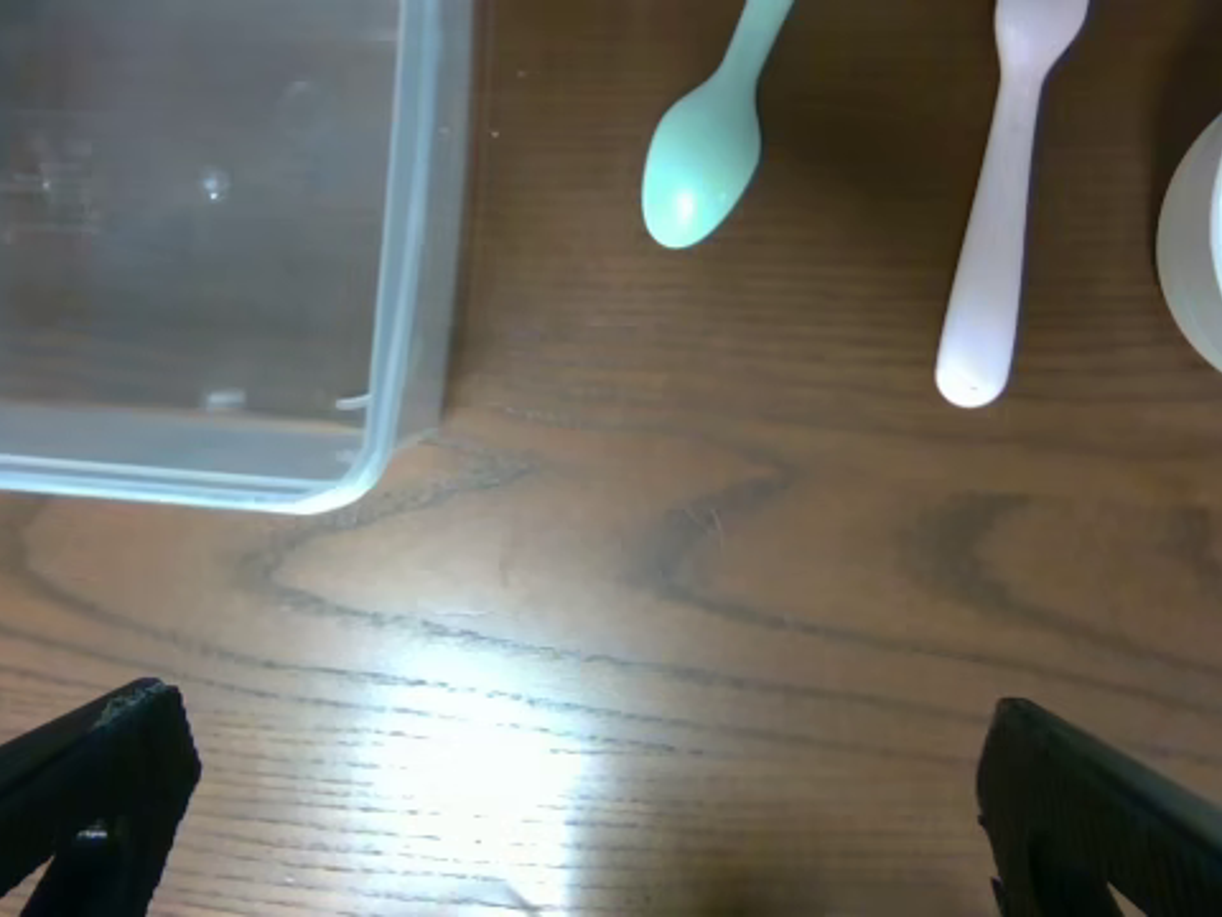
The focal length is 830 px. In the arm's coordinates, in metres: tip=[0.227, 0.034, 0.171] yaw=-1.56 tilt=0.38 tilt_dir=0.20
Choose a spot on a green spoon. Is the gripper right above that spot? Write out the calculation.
Green spoon: at (709, 136)
Spot straight below the gripper: (617, 531)
Error right in the image ≈ 0.028 m
Error up in the image ≈ 0.125 m
Image right, in the arm's axes = (cos(yaw), sin(yaw)) = (cos(-1.56), sin(-1.56)) = (0.011, -1.000)
Image up, in the arm's axes = (-sin(yaw), cos(yaw)) = (1.000, 0.011)
Move = error right × image right + error up × image up = 0.028 × (0.011, -1.000) + 0.125 × (1.000, 0.011) = (0.125, -0.027) m
Goal = tip + move = (0.227, 0.034) + (0.125, -0.027) = (0.352, 0.007) m
Distance to move = √(0.125² + (-0.027)²) = 0.128 m
Lined up (within 0.02 m)? 0.128 ≥ 0.02, so no
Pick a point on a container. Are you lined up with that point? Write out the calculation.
Container: at (113, 194)
Spot straight below the gripper: (617, 531)
Error right in the image ≈ -0.175 m
Error up in the image ≈ 0.114 m
Image right, in the arm's axes = (cos(yaw), sin(yaw)) = (cos(-1.56), sin(-1.56)) = (0.011, -1.000)
Image up, in the arm's axes = (-sin(yaw), cos(yaw)) = (1.000, 0.011)
Move = error right × image right + error up × image up = -0.175 × (0.011, -1.000) + 0.114 × (1.000, 0.011) = (0.112, 0.176) m
Goal = tip + move = (0.227, 0.034) + (0.112, 0.176) = (0.339, 0.210) m
Distance to move = √(0.112² + 0.176²) = 0.209 m
Lined up (within 0.02 m)? 0.209 ≥ 0.02, so no
